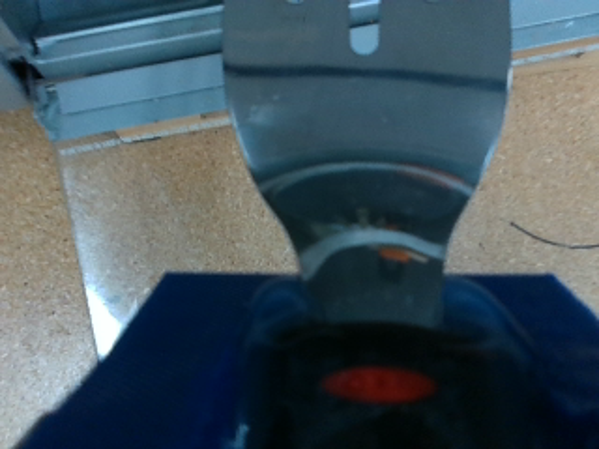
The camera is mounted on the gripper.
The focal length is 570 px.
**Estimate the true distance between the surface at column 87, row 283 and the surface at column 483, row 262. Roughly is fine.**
0.21 m.

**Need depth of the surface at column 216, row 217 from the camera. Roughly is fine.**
0.31 m.

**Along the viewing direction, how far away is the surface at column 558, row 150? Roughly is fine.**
0.33 m.

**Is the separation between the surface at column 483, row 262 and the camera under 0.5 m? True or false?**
True.

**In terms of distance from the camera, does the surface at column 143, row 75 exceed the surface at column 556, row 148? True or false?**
False.

